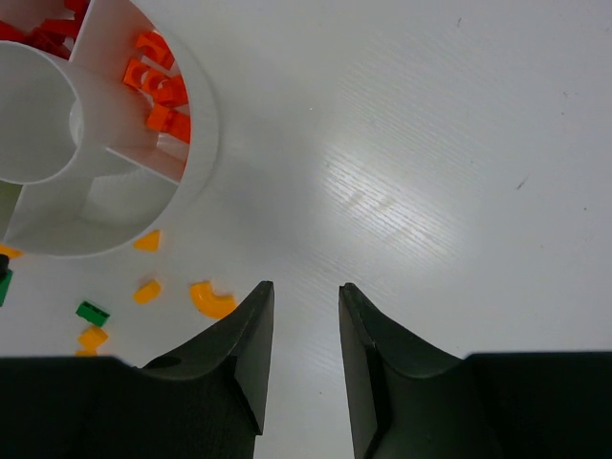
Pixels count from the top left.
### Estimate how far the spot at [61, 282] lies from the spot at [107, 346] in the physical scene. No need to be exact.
7 centimetres

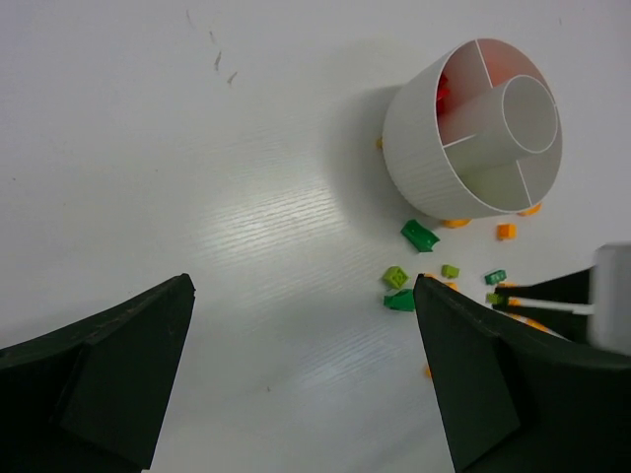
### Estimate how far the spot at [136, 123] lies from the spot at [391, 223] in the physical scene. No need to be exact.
24 centimetres

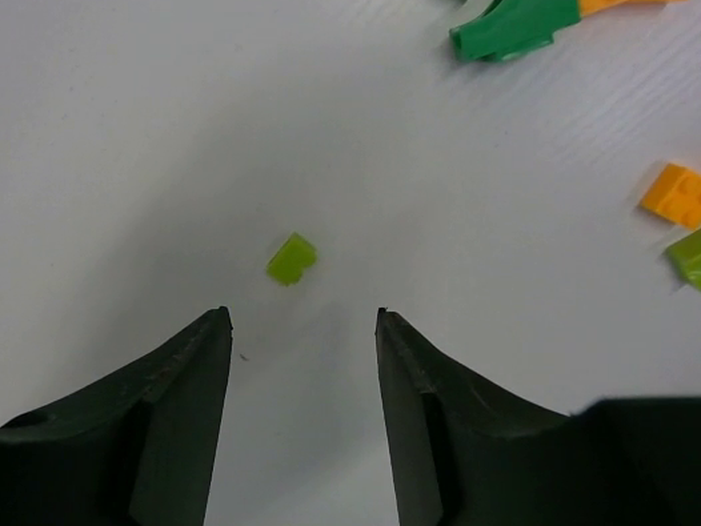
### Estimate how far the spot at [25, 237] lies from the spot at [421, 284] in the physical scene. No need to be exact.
14 centimetres

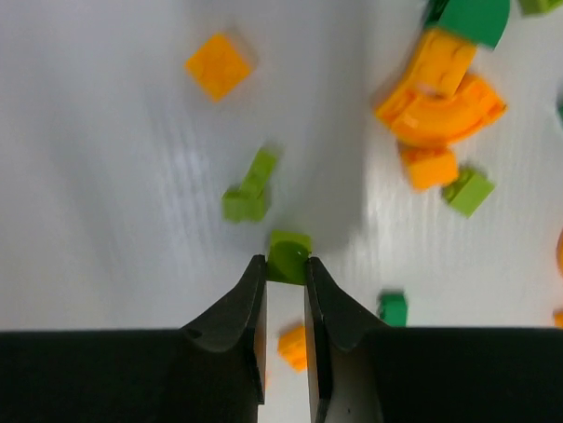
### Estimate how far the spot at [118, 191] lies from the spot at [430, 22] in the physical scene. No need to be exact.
13 centimetres

